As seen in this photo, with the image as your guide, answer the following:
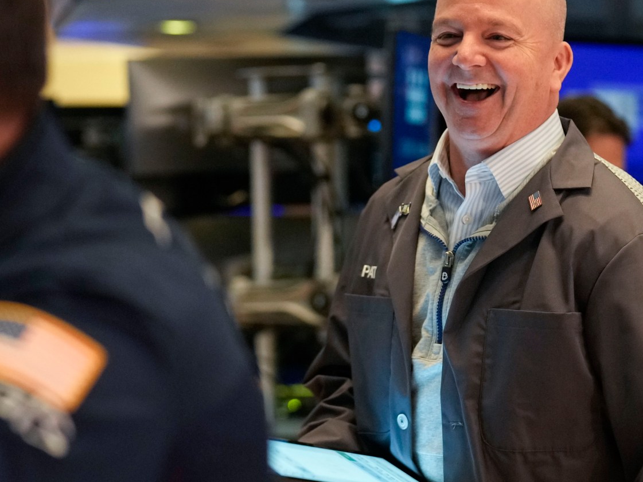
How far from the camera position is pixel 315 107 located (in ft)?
14.5

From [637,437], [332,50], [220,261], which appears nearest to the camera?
[637,437]

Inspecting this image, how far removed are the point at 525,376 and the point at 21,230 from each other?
109 centimetres

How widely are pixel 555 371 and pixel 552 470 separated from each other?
13 cm

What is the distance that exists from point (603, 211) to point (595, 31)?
4346mm

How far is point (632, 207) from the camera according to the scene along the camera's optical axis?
82.2 inches

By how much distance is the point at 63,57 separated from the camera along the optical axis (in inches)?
447

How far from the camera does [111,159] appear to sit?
5886 mm

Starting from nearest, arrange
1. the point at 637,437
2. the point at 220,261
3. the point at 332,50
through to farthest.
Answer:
the point at 637,437
the point at 220,261
the point at 332,50

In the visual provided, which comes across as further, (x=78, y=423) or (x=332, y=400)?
(x=332, y=400)

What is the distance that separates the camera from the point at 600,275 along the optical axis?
2012mm

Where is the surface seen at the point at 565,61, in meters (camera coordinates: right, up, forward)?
(0.37, 0.28, 2.29)

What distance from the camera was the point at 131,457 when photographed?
929mm

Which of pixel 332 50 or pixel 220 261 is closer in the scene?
pixel 220 261

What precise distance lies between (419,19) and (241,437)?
4.86 m

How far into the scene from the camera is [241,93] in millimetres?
4877

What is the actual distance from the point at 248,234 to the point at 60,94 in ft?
20.6

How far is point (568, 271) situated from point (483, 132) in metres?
0.25

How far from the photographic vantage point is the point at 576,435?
78.7 inches

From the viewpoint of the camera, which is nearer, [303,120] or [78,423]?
[78,423]

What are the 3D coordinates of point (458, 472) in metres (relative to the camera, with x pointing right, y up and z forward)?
(0.19, -0.32, 2.03)

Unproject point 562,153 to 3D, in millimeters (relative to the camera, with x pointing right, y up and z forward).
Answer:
(346, 126, 2149)

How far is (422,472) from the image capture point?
2104mm
